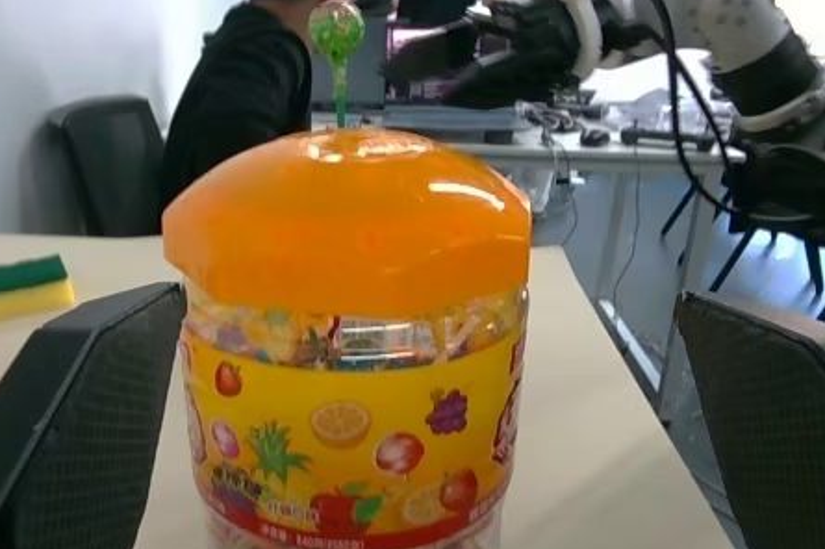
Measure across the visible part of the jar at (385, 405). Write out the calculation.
True span ≈ 12.4 cm
Endpoints: (187, 430), (519, 389)
Span in the image = √((519 - 187)² + (430 - 389)²) = 335 px
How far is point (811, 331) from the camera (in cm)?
7.5
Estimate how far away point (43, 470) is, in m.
0.062
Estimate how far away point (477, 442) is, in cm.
25.6
